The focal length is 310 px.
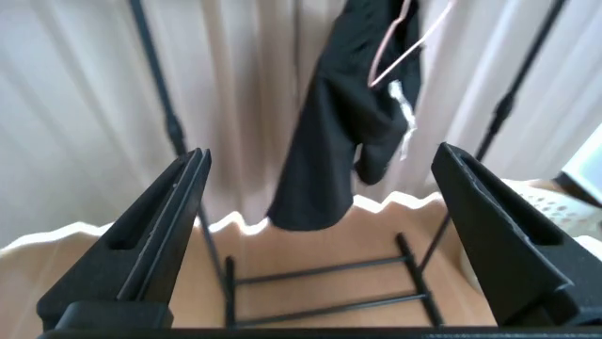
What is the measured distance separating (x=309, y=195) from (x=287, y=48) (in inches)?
20.59

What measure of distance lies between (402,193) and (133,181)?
1.18 m

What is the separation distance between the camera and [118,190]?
1.22 metres

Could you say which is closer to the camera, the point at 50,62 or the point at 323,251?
the point at 50,62

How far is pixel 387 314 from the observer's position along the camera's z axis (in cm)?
119.5

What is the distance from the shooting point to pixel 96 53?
0.85 m

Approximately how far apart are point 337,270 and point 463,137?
2.518 ft

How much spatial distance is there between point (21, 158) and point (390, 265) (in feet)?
4.88

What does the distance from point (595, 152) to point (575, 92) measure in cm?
42.5

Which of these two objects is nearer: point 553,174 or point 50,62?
point 50,62

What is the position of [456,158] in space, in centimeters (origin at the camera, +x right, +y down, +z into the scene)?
(10.5, -0.7, 20.0)

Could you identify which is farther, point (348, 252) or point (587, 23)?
point (348, 252)

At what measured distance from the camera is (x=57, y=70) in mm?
870

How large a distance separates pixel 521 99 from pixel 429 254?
0.68m

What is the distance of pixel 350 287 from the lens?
1281mm

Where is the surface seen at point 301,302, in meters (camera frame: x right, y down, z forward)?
(0.016, 0.537, 1.230)

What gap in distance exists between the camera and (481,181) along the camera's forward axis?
18.3cm

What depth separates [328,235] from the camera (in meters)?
1.47

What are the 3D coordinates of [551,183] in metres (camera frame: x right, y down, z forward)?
(1.252, 0.068, 1.487)

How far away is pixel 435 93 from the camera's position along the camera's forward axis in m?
1.09

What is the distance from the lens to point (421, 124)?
118.2 centimetres
